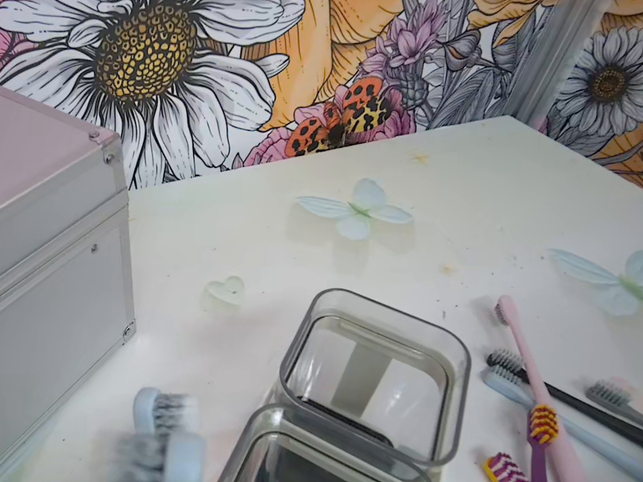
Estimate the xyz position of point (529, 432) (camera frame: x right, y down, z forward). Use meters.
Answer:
(0.130, 0.121, 0.345)

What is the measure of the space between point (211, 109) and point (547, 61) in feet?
1.626

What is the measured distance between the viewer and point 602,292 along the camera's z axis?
0.504 meters

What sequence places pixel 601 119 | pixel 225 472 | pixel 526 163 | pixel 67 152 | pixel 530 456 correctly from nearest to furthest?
pixel 225 472
pixel 67 152
pixel 530 456
pixel 526 163
pixel 601 119

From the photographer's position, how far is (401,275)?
46.3 centimetres

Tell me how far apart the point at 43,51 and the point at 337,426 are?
0.382m

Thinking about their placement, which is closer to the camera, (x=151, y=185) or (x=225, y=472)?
(x=225, y=472)

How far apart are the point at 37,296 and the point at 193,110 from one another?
32.3cm

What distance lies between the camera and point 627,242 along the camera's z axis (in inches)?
22.70

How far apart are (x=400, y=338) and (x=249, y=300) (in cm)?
16.9

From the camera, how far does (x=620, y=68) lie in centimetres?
73.4

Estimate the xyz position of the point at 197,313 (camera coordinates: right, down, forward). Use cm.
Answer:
(-10.3, 5.6, 36.7)

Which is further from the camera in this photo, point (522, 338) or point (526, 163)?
point (526, 163)

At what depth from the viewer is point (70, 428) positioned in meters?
0.263

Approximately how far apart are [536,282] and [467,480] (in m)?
0.226

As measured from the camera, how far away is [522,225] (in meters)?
0.566

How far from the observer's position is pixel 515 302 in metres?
0.467

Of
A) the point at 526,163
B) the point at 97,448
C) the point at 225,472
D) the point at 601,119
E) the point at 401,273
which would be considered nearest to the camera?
the point at 225,472

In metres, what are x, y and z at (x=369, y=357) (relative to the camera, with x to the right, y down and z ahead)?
(0.024, 0.062, 0.271)

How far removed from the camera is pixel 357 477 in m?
0.197

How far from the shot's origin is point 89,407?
27.8 centimetres

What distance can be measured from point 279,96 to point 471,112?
0.342m

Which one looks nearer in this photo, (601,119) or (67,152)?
(67,152)
